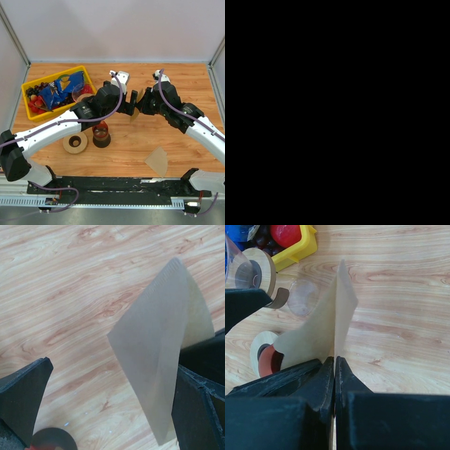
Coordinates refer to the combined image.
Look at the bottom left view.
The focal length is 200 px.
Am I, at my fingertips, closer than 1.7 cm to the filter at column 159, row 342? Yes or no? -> No
